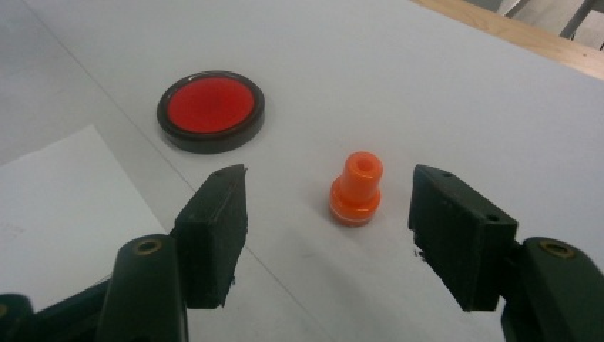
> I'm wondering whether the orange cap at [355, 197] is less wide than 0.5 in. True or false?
false
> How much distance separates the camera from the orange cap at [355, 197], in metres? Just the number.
0.150
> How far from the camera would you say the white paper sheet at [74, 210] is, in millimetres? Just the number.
166
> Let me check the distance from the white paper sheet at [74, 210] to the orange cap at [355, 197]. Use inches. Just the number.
5.9
